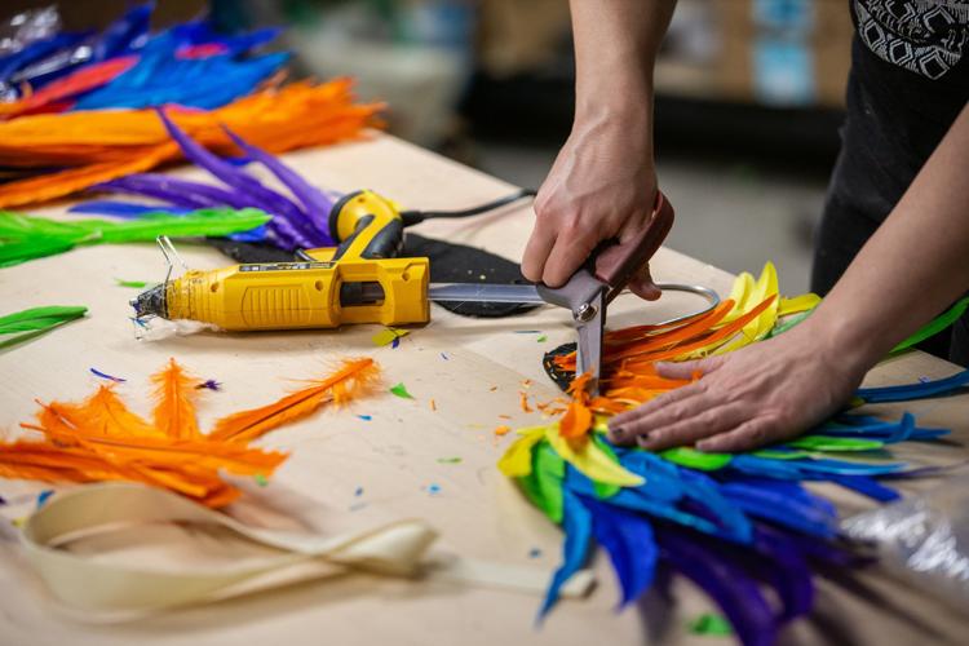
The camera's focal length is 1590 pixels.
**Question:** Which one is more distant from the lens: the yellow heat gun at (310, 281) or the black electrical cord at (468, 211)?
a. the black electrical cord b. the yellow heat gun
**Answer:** a

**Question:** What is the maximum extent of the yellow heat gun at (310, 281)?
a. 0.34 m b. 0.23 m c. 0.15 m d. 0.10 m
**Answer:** b

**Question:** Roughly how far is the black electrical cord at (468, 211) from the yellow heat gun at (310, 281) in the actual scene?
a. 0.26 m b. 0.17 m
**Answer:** a

